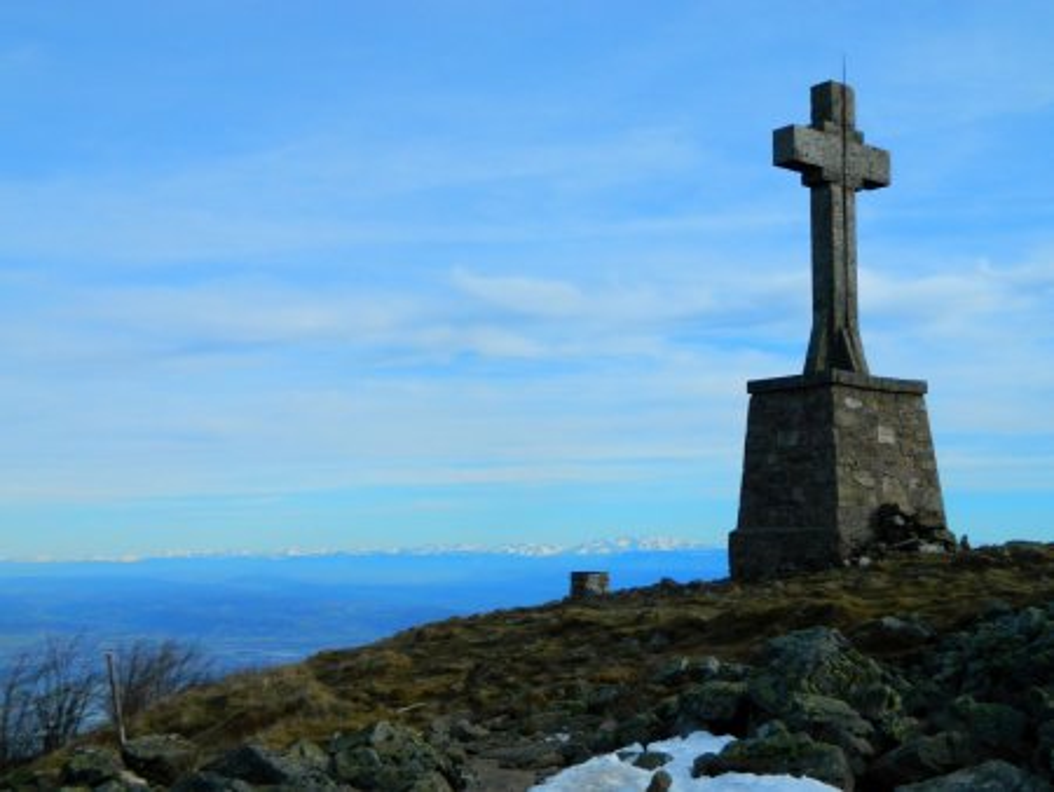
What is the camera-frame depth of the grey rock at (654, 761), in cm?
920.3
